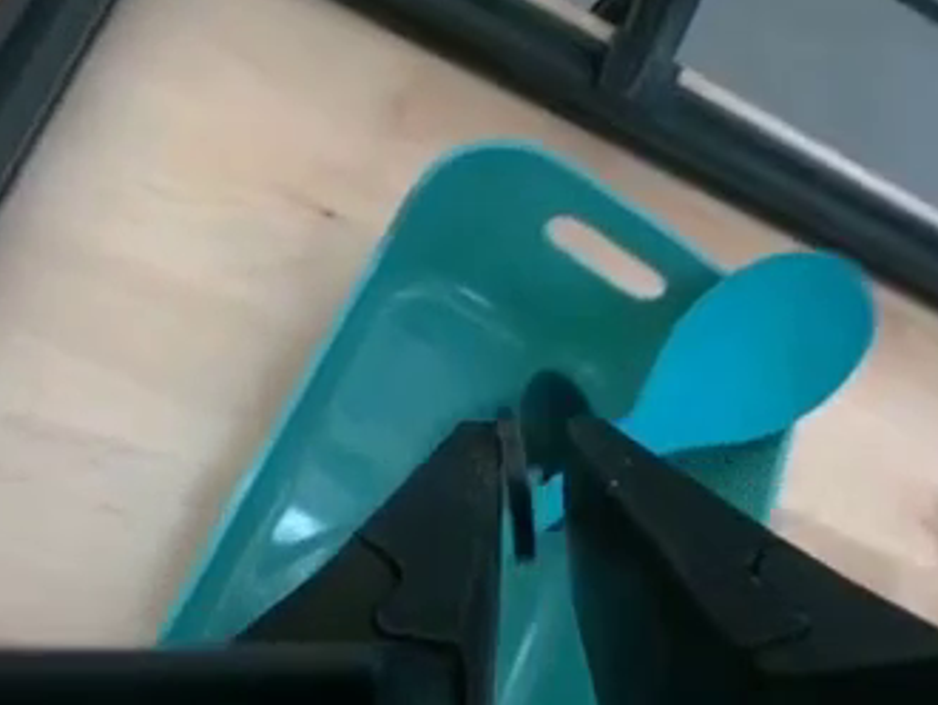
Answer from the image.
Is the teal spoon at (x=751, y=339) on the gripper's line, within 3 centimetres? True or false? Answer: false
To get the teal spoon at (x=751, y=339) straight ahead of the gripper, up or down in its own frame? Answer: down
